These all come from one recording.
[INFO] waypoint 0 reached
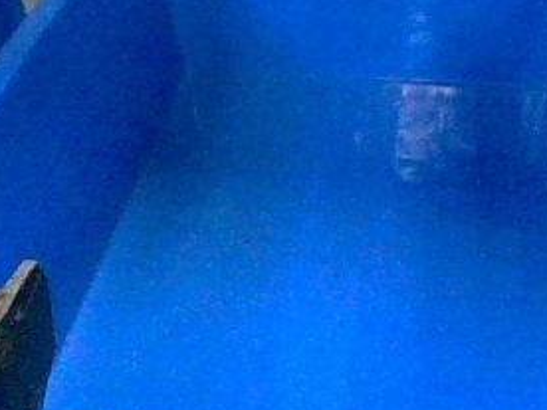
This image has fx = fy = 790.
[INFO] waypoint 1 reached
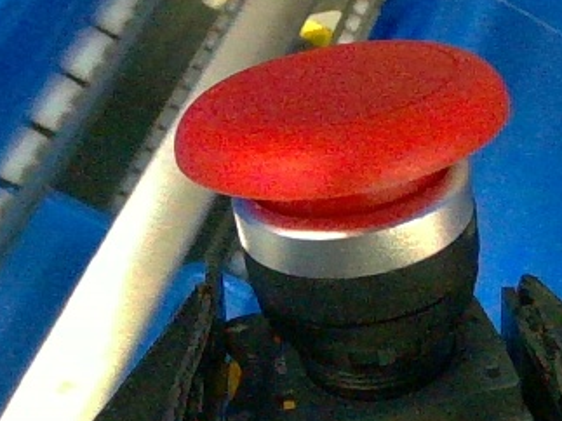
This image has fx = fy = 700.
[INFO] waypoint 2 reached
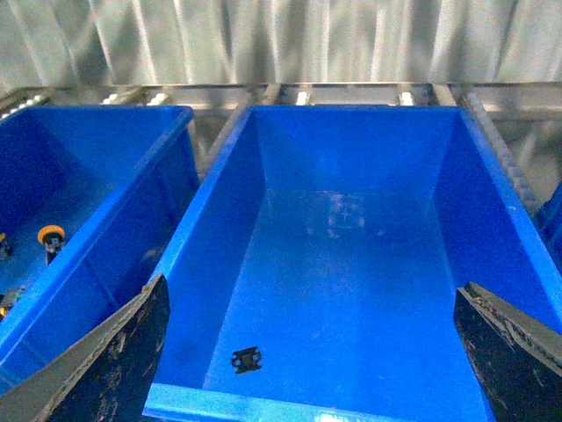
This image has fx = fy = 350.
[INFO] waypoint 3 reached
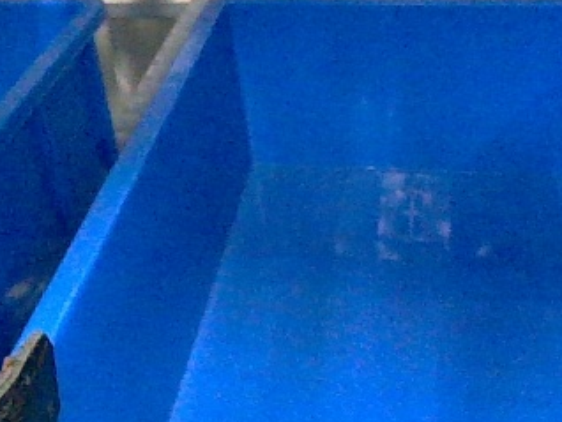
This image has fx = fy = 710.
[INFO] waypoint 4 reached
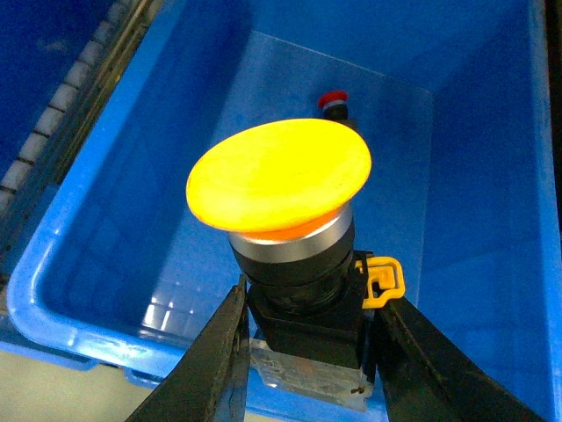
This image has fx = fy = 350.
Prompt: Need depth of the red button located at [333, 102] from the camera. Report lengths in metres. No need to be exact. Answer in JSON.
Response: {"answer_m": 0.44}

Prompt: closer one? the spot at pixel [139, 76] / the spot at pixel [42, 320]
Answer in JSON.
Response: {"answer": "spot at pixel [42, 320]"}

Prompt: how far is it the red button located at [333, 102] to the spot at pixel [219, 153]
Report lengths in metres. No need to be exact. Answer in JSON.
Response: {"answer_m": 0.39}

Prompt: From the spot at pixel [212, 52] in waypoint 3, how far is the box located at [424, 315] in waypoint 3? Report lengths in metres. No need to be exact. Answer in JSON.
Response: {"answer_m": 0.28}

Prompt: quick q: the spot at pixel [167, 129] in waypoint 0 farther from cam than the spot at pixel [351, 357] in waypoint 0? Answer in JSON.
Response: {"answer": true}

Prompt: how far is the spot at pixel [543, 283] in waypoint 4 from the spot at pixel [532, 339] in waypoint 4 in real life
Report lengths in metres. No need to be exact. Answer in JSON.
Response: {"answer_m": 0.04}

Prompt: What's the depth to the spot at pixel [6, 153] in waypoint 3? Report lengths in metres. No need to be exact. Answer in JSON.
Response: {"answer_m": 0.50}

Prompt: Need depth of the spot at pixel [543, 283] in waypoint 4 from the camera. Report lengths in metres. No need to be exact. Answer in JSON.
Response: {"answer_m": 0.24}

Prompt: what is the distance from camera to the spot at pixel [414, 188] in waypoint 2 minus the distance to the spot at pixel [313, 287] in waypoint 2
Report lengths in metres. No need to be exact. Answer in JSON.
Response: {"answer_m": 0.15}

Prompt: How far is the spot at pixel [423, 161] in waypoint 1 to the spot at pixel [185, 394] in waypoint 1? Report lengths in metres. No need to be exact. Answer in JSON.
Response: {"answer_m": 0.04}

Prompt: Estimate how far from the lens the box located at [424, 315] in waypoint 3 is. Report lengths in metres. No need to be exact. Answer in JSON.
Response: {"answer_m": 0.56}

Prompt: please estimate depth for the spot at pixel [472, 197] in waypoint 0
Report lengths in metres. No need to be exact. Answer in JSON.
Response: {"answer_m": 0.58}

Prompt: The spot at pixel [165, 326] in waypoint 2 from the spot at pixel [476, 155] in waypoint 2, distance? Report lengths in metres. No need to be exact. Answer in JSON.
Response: {"answer_m": 0.50}

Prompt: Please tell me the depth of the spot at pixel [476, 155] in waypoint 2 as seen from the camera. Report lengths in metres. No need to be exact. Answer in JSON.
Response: {"answer_m": 0.48}

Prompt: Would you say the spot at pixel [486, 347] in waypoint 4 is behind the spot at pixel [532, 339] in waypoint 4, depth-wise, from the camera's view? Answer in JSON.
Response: {"answer": true}

